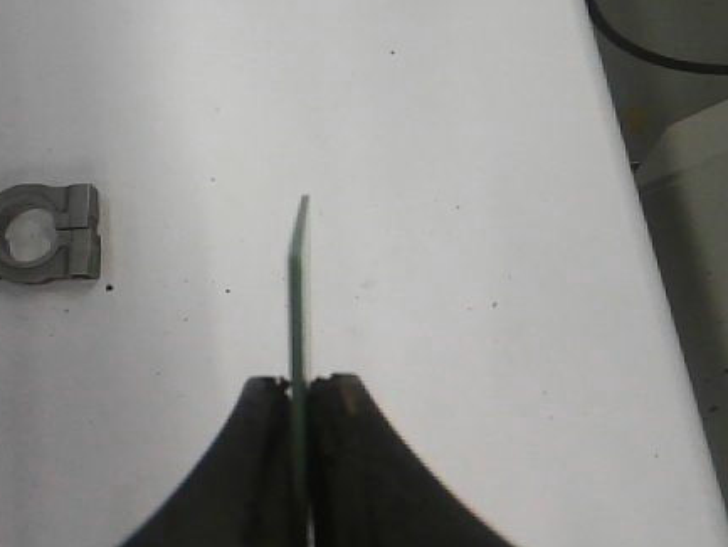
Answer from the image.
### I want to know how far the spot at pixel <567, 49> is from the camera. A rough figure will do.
35 cm

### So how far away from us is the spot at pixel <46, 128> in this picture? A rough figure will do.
34 cm

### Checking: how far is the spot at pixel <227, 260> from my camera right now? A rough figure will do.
33 cm

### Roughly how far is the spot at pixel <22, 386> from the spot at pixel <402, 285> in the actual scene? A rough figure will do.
15 cm

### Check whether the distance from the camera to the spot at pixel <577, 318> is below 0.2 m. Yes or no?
no

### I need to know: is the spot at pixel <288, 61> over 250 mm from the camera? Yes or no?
yes

